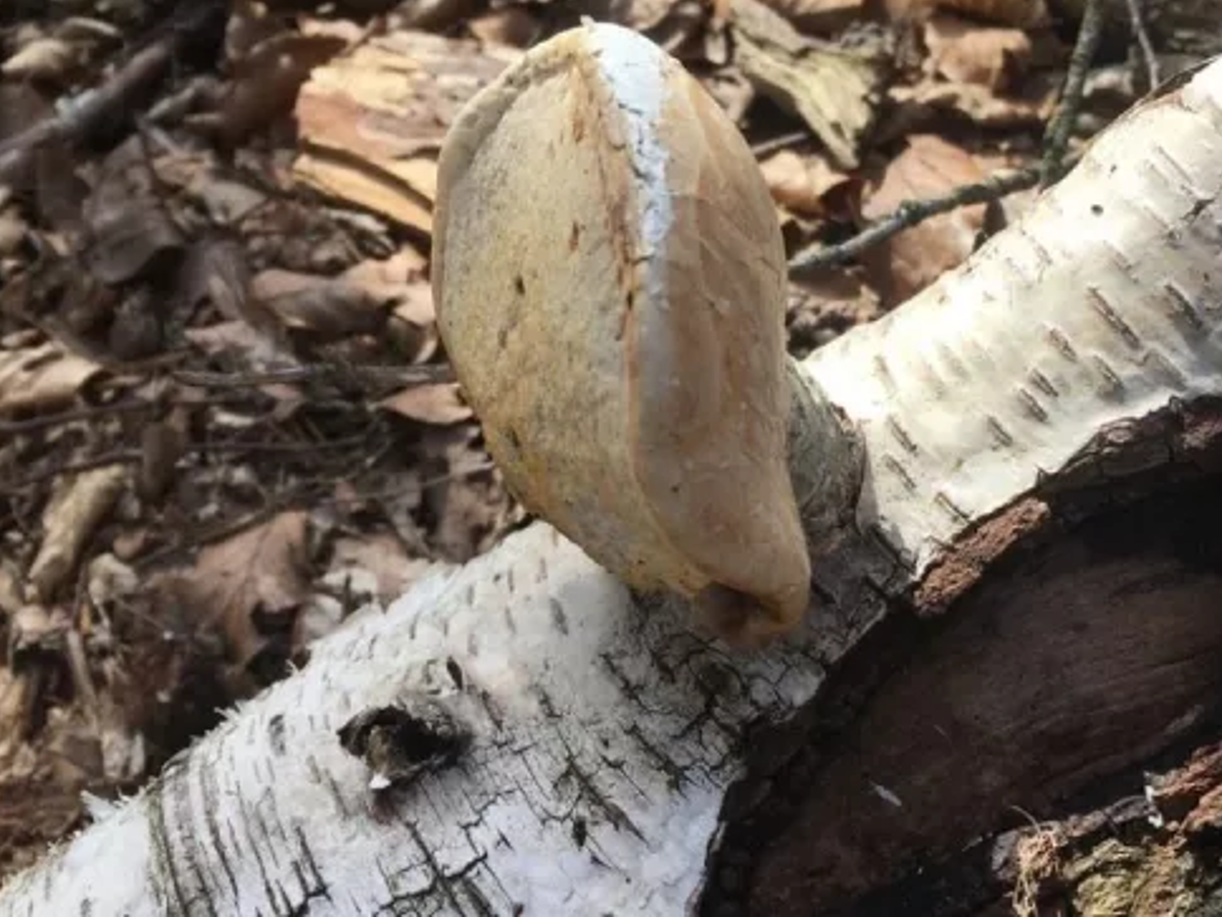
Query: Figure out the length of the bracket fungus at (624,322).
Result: 11.0cm.
